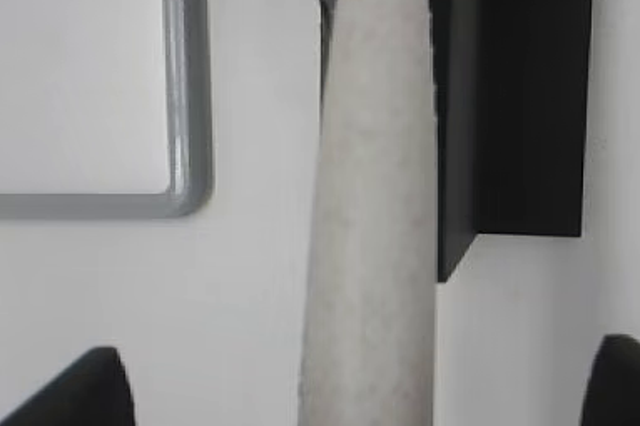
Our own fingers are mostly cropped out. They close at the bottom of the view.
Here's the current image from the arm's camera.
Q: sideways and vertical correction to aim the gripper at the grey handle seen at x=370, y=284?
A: right by 0.001 m, then up by 0.022 m
